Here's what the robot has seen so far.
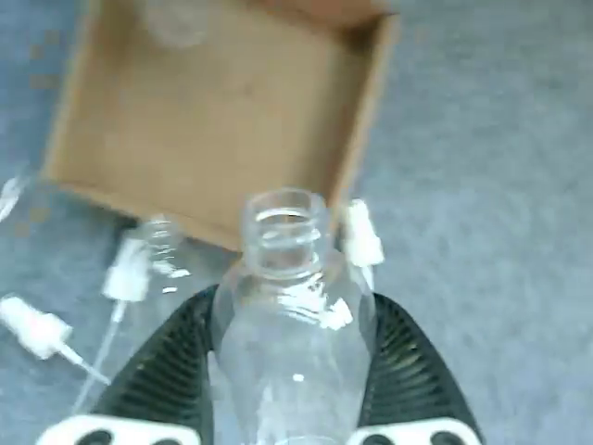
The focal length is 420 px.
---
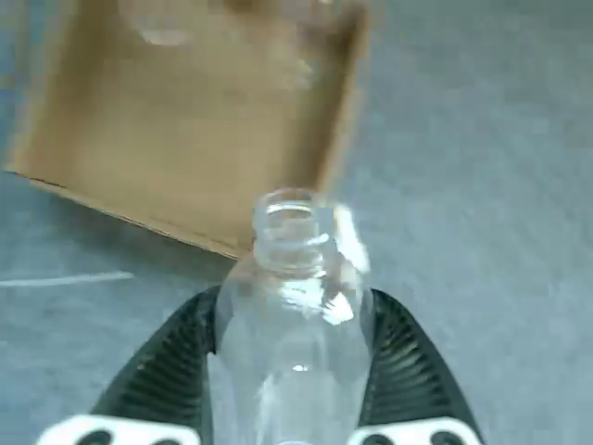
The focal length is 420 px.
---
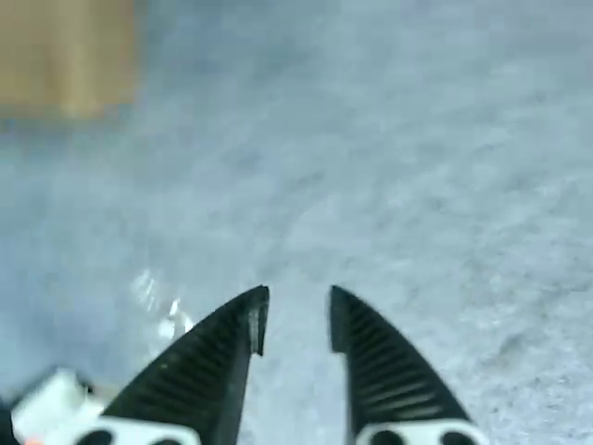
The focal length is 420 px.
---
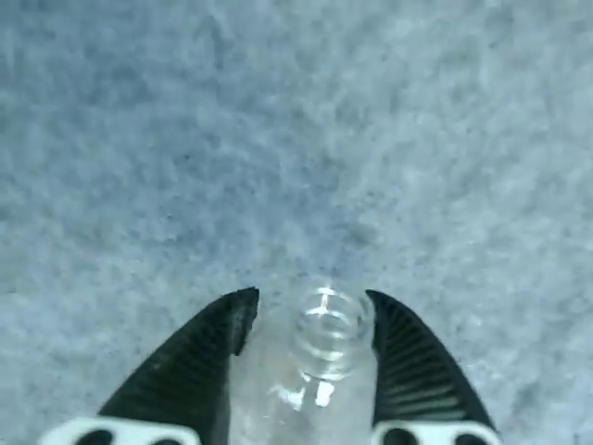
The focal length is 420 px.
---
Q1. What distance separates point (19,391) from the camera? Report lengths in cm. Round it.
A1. 16

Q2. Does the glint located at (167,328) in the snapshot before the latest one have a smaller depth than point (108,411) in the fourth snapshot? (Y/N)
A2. N

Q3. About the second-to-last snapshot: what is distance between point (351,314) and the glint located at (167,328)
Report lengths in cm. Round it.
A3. 15

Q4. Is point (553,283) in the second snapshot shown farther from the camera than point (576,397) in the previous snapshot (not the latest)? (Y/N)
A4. Y

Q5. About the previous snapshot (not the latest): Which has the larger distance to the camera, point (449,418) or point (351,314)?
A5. point (351,314)

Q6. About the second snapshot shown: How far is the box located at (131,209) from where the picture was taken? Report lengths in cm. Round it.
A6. 25

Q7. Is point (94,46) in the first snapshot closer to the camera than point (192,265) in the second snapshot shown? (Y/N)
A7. Y

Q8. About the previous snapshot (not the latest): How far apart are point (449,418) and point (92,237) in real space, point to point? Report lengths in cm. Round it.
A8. 18

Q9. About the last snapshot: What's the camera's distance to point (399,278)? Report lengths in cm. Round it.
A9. 13

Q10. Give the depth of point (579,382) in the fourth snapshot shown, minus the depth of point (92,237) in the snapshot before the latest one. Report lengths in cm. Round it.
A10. -6

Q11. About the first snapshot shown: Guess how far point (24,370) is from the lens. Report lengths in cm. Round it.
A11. 26

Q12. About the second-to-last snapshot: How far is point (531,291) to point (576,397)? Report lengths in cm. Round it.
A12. 8

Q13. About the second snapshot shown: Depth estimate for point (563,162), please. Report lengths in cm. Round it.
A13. 30

